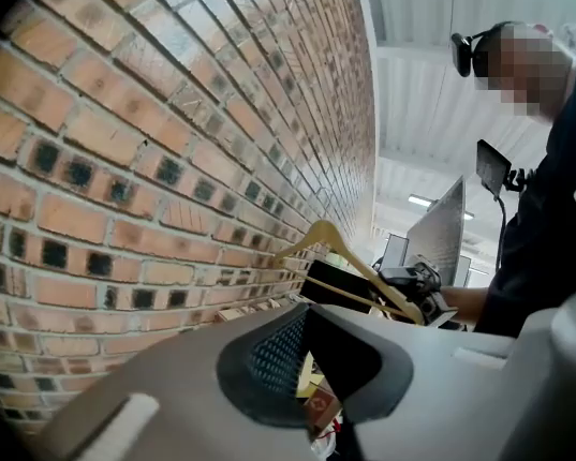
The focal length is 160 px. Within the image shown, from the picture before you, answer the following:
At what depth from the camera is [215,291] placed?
415 mm

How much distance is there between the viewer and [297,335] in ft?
0.305

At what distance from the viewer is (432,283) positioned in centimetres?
23.5

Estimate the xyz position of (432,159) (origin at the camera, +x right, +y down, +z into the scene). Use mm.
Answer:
(2102, -1056, 1707)

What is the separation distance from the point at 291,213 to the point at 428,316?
20.28 inches

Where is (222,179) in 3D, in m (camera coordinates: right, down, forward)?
(-0.143, -0.109, 0.335)

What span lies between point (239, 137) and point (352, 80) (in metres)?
0.801

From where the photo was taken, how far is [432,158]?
5.557 ft

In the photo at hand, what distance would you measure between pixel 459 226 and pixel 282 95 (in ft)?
3.100

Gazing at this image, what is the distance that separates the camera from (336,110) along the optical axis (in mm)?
613

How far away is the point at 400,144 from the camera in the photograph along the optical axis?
1806 millimetres

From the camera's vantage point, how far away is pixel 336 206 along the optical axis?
3.368ft

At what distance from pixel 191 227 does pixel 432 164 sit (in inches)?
112.00

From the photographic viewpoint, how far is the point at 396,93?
3.809ft

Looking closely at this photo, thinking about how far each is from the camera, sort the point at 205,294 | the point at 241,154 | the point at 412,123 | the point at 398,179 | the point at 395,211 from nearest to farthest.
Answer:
1. the point at 241,154
2. the point at 205,294
3. the point at 412,123
4. the point at 398,179
5. the point at 395,211

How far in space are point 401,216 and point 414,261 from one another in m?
4.033

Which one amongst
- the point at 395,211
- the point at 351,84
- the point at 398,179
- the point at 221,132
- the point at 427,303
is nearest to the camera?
the point at 427,303

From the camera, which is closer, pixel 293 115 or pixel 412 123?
pixel 293 115

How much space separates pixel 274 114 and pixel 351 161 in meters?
0.813

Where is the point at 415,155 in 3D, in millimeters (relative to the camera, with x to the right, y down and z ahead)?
(1863, -1112, 1826)

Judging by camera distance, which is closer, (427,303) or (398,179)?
(427,303)

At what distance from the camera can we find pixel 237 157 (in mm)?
342

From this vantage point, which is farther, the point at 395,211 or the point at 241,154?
the point at 395,211
